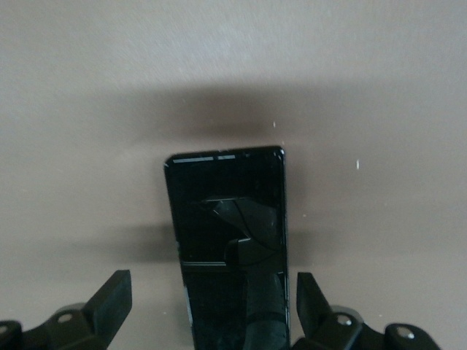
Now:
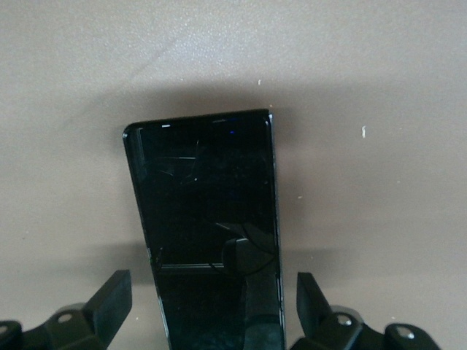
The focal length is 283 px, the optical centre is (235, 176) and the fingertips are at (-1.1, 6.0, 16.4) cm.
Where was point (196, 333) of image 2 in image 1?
[216, 325]
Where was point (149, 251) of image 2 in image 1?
[180, 254]
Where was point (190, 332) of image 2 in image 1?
[211, 323]
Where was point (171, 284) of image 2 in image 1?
[195, 280]
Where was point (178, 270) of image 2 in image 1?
[200, 268]
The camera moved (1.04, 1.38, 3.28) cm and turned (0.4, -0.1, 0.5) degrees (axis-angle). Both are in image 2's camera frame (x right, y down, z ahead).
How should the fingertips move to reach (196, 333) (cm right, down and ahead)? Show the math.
Same point in image 1: (216, 325)
Lens distortion: small
Without the rotation = (216, 325) rotated by (-0.4, 0.1, -0.5) degrees = (218, 328)
Disparity in x = 218 − 196 = 22 px
Pixels from centre = 218 − 235 = -17 px
Depth = (focal length × move right − pixels from centre × move ahead) / disparity = (283 × 1.04 − (-17) × 3.28) / 22 = (294.32 − (-55.76)) / 22 = 350.08 / 22 = 15.9 cm
Right of the camera = (x − centre x) × depth / focal length = (196 − 235) × 15.9 / 283 = -2.2 cm
Down from the camera = (y − centre y) × depth / focal length = (333 − 176) × 15.9 / 283 = 8.8 cm
Offset = (right, down, depth) − fingertips = (-2.2, 8.8, 15.9) − (-1.1, 6.0, 16.4) = (-1.1, 2.8, -0.5) cm
Would the fingertips close on that exact spot? no
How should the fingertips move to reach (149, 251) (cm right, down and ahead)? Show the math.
Same point in image 1: (180, 254)
Lens distortion: small
Without the rotation = (180, 254) rotated by (-0.4, 0.1, -0.5) degrees = (181, 257)
Disparity in x = 181 − 149 = 32 px
Pixels from centre = 181 − 235 = -54 px
Depth = (focal length × move right − pixels from centre × move ahead) / disparity = (283 × 1.04 − (-54) × 3.28) / 32 = (294.32 − (-177.12)) / 32 = 471.44 / 32 = 14.7 cm
Right of the camera = (x − centre x) × depth / focal length = (149 − 235) × 14.7 / 283 = -4.5 cm
Down from the camera = (y − centre y) × depth / focal length = (251 − 176) × 14.7 / 283 = 3.9 cm
Offset = (right, down, depth) − fingertips = (-4.5, 3.9, 14.7) − (-1.1, 6.0, 16.4) = (-3.4, -2.1, -1.7) cm
Would the fingertips close on that exact spot? no
